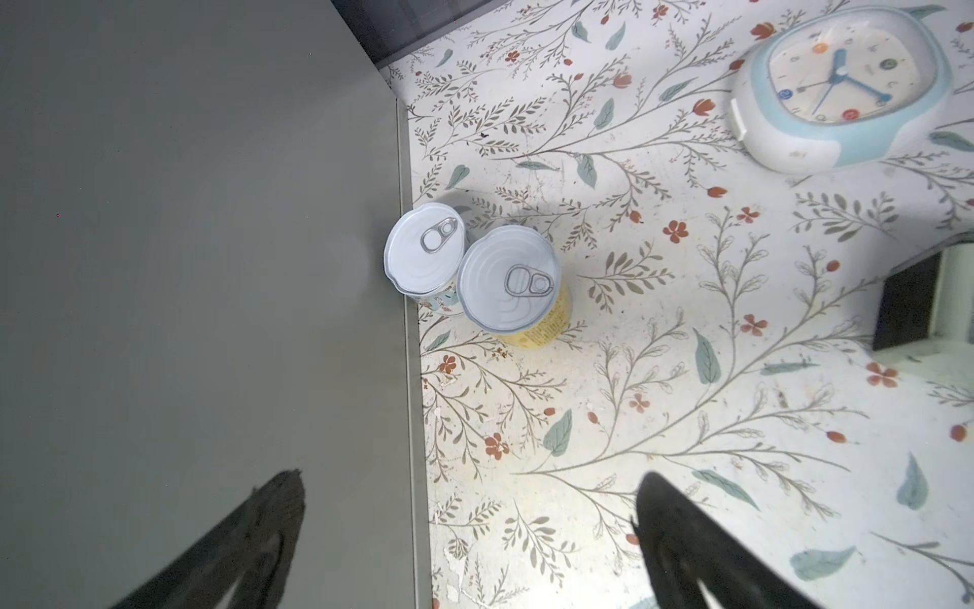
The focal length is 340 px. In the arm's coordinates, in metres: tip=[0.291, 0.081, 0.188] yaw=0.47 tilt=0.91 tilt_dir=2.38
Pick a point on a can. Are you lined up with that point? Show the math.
Can: at (515, 299)
Where the gripper would land if lowered vertically: (561, 459)
Gap right in the picture: about -0.011 m
Gap up in the picture: about 0.097 m
Picture right, in the arm's axes = (cos(yaw), sin(yaw)) = (cos(0.47), sin(0.47)) = (0.892, 0.453)
Picture up, in the arm's axes = (-sin(yaw), cos(yaw)) = (-0.453, 0.892)
Move = gap right * picture right + gap up * picture up = -0.011 * (0.892, 0.453) + 0.097 * (-0.453, 0.892) = (-0.054, 0.082) m
Target = tip + move = (0.291, 0.081) + (-0.054, 0.082) = (0.237, 0.163) m
Distance to move = sqrt((-0.054)^2 + 0.082^2) = 0.098 m
Lined up (within 0.02 m)? 0.098 >= 0.02, so no
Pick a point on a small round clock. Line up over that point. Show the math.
Small round clock: at (840, 94)
Where the gripper would land if lowered vertically: (561, 459)
Gap right in the picture: about 0.203 m
Gap up in the picture: about 0.204 m
Picture right, in the arm's axes = (cos(yaw), sin(yaw)) = (cos(0.47), sin(0.47)) = (0.892, 0.453)
Picture up, in the arm's axes = (-sin(yaw), cos(yaw)) = (-0.453, 0.892)
Move = gap right * picture right + gap up * picture up = 0.203 * (0.892, 0.453) + 0.204 * (-0.453, 0.892) = (0.089, 0.274) m
Target = tip + move = (0.291, 0.081) + (0.089, 0.274) = (0.380, 0.355) m
Distance to move = sqrt(0.089^2 + 0.274^2) = 0.288 m
Lined up before the move (within 0.02 m)? 0.288 >= 0.02, so no
